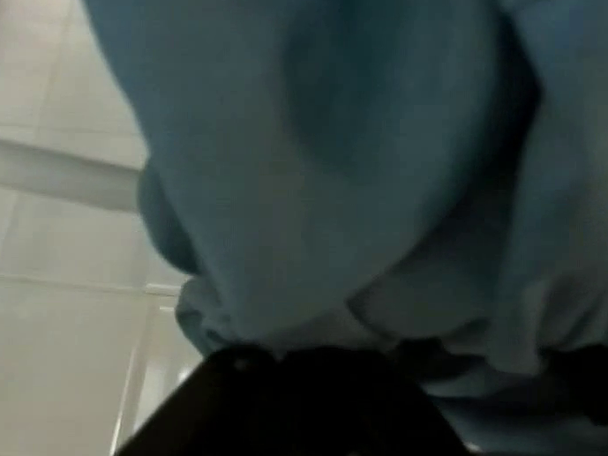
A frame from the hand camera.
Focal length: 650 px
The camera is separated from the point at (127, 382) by 16.3 inches.
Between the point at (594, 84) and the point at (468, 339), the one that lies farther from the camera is the point at (468, 339).
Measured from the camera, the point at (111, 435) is 16.0 inches away.
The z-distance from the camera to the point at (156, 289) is 16.8 inches.
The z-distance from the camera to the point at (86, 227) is 17.6 inches.
